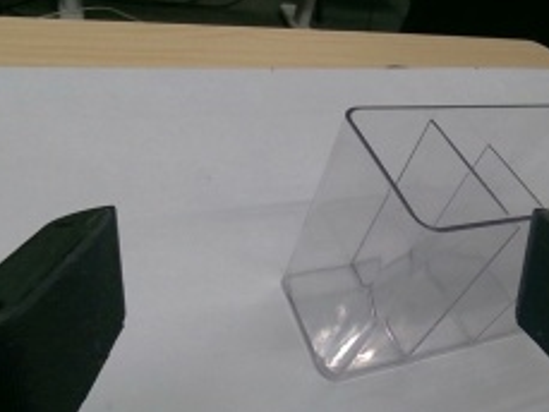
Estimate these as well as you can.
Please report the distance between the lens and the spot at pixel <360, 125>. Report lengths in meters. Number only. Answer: 0.197
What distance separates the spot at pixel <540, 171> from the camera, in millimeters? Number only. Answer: 250
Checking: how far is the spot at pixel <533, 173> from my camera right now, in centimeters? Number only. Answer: 25.3
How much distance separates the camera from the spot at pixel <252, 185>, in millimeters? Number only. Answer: 299
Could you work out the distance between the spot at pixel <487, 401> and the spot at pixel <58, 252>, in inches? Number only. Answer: 8.6
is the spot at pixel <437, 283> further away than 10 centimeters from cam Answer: Yes
